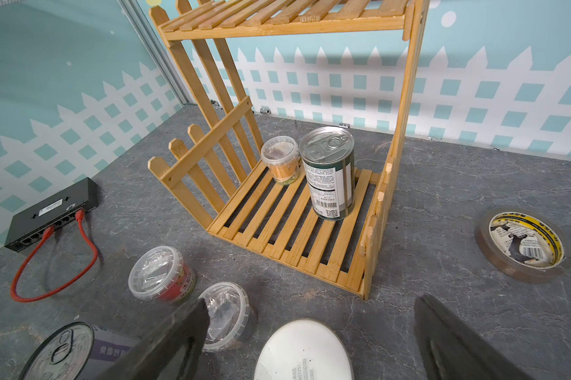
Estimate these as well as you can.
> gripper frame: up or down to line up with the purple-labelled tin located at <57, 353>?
down
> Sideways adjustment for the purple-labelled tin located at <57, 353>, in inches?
11.2 inches left
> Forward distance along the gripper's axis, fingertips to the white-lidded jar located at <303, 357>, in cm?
~5.0 centimeters
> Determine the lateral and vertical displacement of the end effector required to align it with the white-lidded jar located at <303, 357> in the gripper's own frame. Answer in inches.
0.3 inches left and 4.8 inches down
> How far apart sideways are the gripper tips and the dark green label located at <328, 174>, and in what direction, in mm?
22 millimeters right
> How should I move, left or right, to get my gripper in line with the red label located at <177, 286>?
left
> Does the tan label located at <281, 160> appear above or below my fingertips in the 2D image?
above
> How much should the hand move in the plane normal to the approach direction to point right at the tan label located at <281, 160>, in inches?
2.1 inches left and 1.6 inches down
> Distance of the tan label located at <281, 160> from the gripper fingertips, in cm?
~31.3 centimeters
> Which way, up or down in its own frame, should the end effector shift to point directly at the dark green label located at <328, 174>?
down
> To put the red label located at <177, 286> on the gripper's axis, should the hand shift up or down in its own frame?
down
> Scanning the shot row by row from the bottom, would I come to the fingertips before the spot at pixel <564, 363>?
no
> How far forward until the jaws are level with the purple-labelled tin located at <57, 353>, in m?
~0.080 meters
